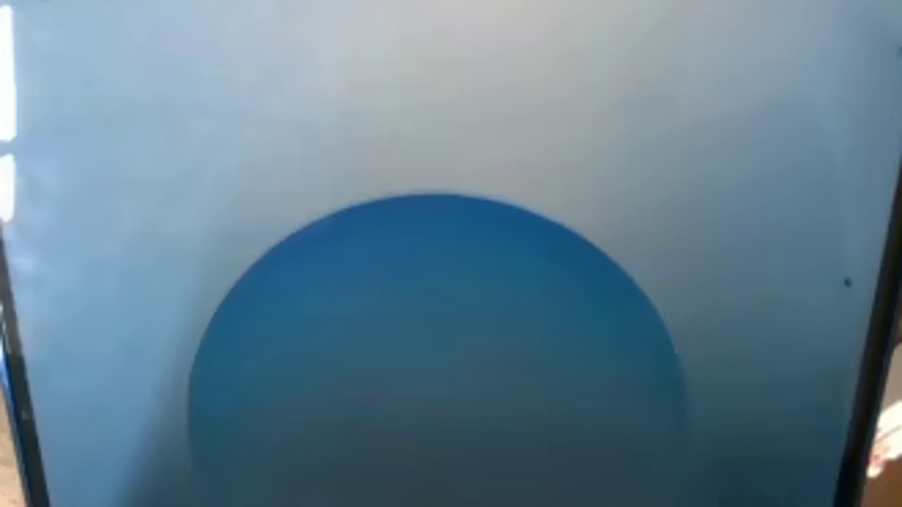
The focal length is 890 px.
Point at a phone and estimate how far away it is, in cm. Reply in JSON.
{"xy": [445, 143], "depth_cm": 6.9}
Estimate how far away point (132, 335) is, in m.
0.076
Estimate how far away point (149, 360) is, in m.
0.077
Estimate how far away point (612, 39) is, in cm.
6.6
